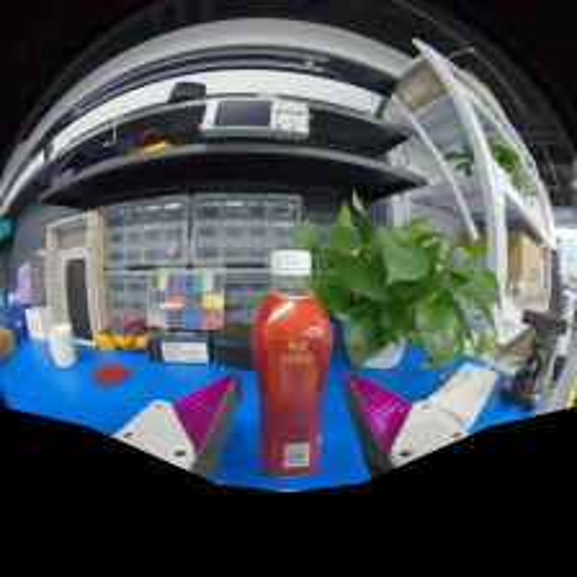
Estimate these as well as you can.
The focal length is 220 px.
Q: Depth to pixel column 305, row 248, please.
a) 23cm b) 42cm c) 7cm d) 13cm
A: b) 42cm
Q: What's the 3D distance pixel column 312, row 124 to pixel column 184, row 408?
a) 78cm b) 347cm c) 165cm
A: a) 78cm
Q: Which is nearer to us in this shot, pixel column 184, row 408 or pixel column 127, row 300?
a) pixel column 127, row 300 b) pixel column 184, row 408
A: b) pixel column 184, row 408
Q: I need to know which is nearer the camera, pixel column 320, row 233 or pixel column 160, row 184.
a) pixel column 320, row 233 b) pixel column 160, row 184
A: b) pixel column 160, row 184
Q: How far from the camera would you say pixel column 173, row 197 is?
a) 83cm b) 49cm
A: b) 49cm
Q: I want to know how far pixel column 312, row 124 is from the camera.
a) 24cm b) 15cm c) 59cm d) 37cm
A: c) 59cm
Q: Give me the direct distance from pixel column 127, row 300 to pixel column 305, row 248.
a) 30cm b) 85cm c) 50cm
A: c) 50cm
